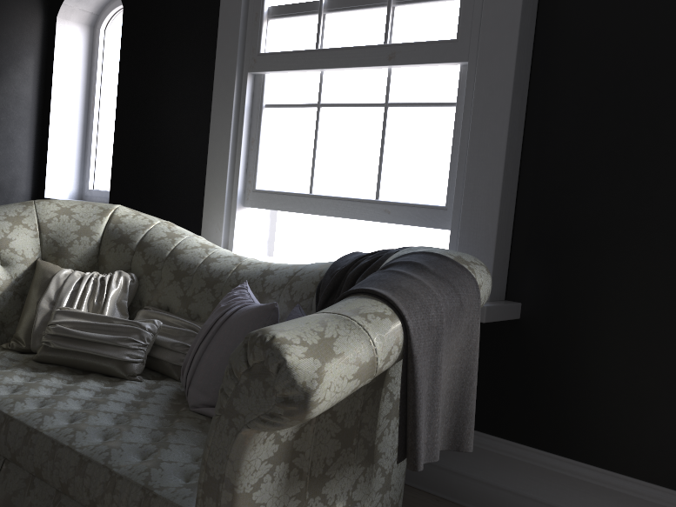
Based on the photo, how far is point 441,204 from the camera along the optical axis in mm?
3441

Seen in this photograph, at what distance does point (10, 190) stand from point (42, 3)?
1.37 meters

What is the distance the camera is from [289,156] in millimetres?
4050

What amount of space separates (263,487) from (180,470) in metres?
0.39

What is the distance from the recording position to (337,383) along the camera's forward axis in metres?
1.79

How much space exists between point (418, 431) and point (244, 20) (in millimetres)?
2863

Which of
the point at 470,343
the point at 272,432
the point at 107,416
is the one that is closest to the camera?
the point at 272,432

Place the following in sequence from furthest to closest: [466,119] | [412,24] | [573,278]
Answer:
[412,24] → [466,119] → [573,278]

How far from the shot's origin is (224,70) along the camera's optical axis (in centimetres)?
422

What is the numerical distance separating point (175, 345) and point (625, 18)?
87.3 inches

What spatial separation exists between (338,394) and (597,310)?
158 cm

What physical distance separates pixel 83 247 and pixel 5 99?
225cm

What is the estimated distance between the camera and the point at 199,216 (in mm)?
4556

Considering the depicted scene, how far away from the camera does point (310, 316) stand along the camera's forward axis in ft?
6.42

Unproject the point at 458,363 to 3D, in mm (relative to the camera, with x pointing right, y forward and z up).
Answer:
(347, 2213, -317)

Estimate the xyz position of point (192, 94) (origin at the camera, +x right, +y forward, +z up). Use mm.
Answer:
(-866, 4605, 949)

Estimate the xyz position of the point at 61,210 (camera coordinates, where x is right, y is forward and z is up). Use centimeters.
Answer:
(-139, 387, 22)

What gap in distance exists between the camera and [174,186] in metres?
4.71

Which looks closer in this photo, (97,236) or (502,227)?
(502,227)

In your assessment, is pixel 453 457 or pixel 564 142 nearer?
pixel 564 142

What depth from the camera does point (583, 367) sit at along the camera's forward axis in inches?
120

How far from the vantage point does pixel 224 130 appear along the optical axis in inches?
166
